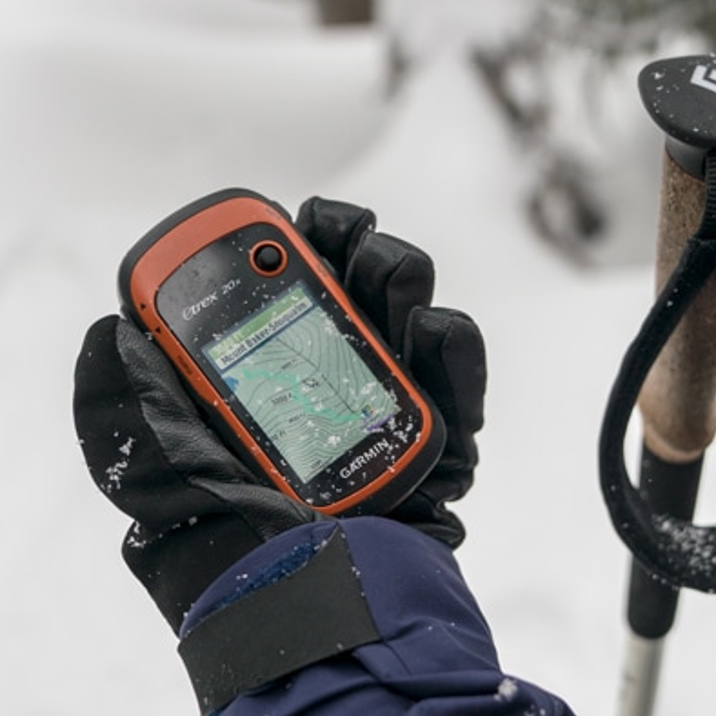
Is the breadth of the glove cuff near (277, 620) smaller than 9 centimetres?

Yep

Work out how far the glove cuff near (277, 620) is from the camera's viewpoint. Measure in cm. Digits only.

46.6

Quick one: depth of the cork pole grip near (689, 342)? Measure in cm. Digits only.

49.9

